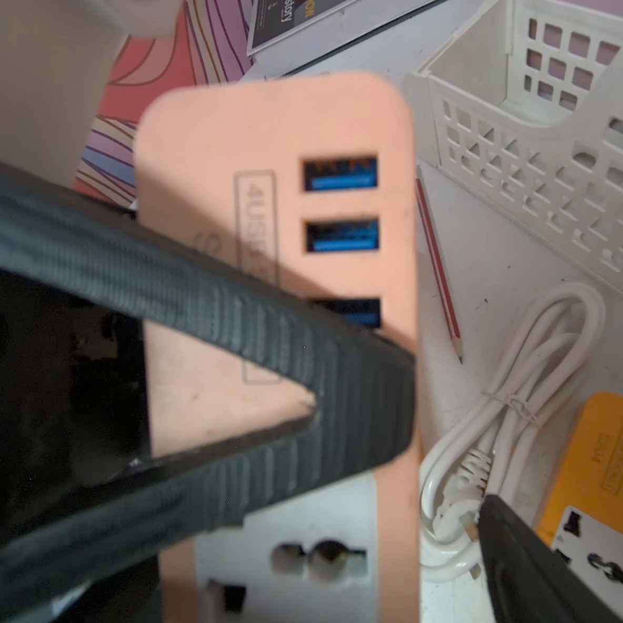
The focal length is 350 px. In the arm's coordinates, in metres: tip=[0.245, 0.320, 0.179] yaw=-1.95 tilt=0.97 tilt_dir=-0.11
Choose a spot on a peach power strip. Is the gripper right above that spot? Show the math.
Peach power strip: at (275, 125)
Spot straight below the gripper: (340, 517)
Offset right in the picture: about 0.011 m (measured parallel to the ground, though from here the point appears left of the landing spot)
Offset up in the picture: about 0.061 m
Picture right, in the arm's axes = (cos(yaw), sin(yaw)) = (cos(-1.95), sin(-1.95)) = (-0.370, -0.929)
Picture up, in the arm's axes = (-sin(yaw), cos(yaw)) = (0.929, -0.370)
Move = offset right * picture right + offset up * picture up = 0.011 * (-0.370, -0.929) + 0.061 * (0.929, -0.370) = (0.053, -0.033) m
Goal = tip + move = (0.245, 0.320) + (0.053, -0.033) = (0.298, 0.287) m
Length of the move = sqrt(0.053^2 + (-0.033)^2) = 0.062 m
Lined up (within 0.02 m)? 0.062 >= 0.02, so no
